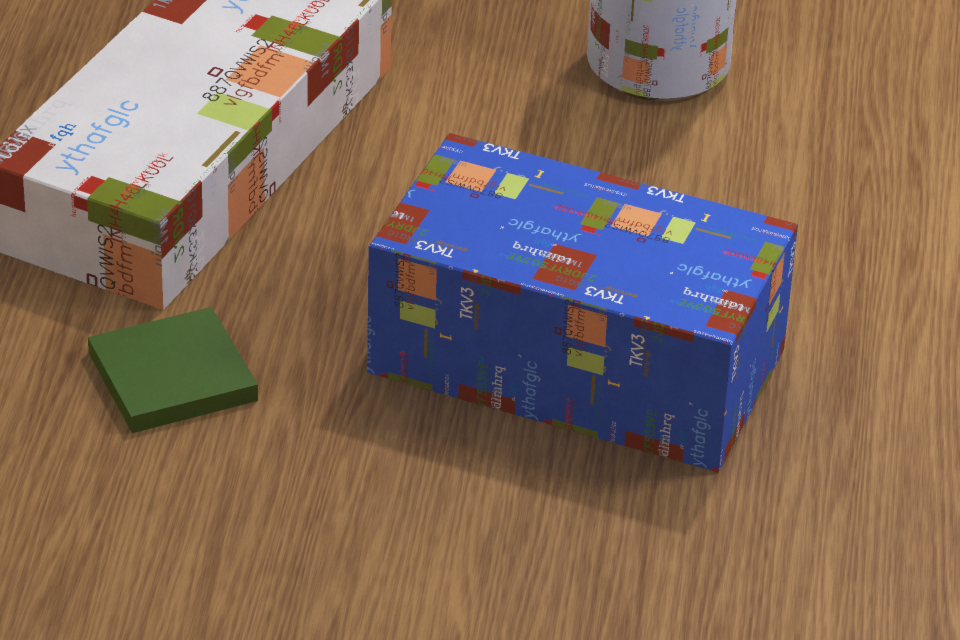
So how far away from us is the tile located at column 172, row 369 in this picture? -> 1.42 m
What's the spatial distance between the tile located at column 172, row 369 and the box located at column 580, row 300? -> 0.18 m
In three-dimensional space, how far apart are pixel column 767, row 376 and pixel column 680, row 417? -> 0.07 m
